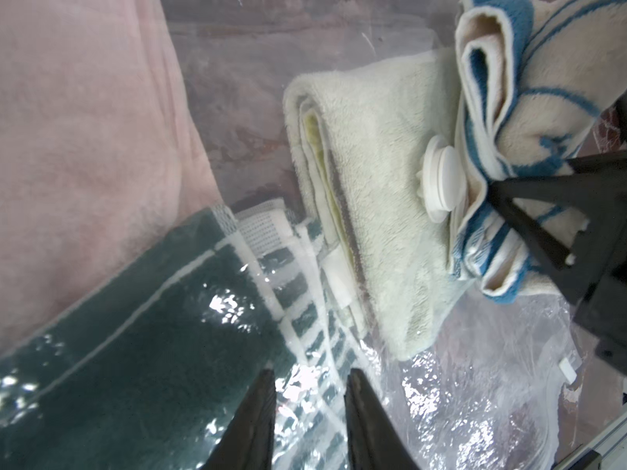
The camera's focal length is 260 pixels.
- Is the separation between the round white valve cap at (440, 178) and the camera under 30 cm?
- yes
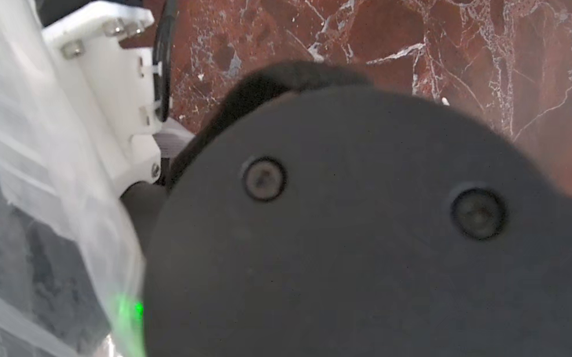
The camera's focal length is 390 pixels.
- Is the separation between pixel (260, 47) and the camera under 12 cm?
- no
